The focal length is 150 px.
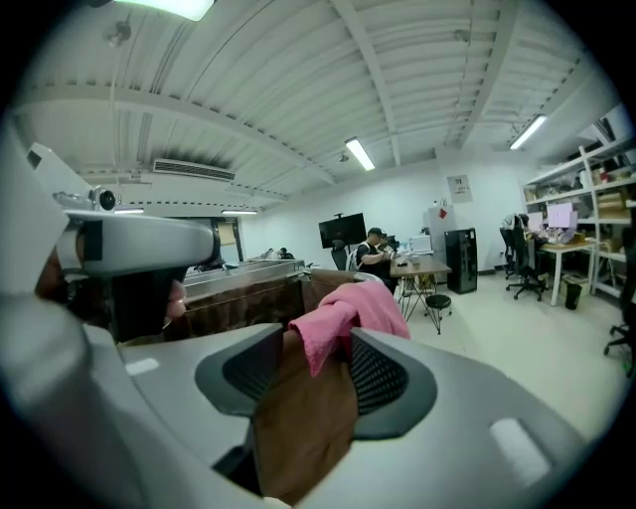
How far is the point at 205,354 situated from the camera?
0.164 ft

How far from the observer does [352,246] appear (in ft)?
12.48
